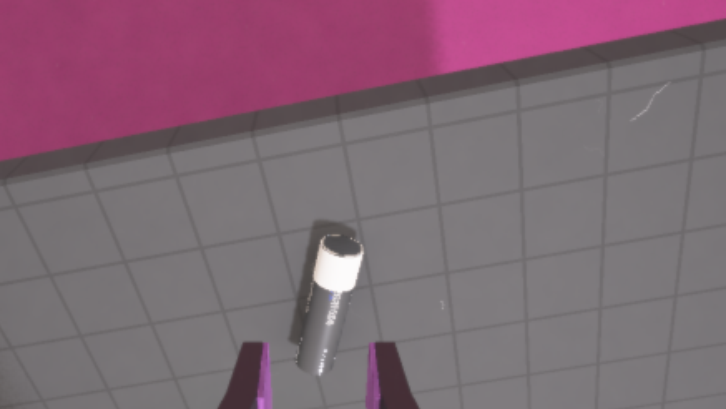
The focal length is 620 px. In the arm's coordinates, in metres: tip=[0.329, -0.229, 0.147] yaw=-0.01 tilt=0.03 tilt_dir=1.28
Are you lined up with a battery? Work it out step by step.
Battery: at (328, 303)
Where the gripper would land: (316, 191)
Error right in the image ~ 0.004 m
Error up in the image ~ -0.044 m
Image right, in the arm's axes = (cos(yaw), sin(yaw)) = (cos(-0.01), sin(-0.01)) = (1.000, -0.010)
Image up, in the arm's axes = (-sin(yaw), cos(yaw)) = (0.010, 1.000)
Move = error right * image right + error up * image up = 0.004 * (1.000, -0.010) + (-0.044) * (0.010, 1.000) = (0.004, -0.044) m
Goal = tip + move = (0.329, -0.229) + (0.004, -0.044) = (0.333, -0.273) m
Distance to move = sqrt(0.004**2 + (-0.044)**2) = 0.044 m
Lined up (within 0.02 m)? 0.044 >= 0.02, so no
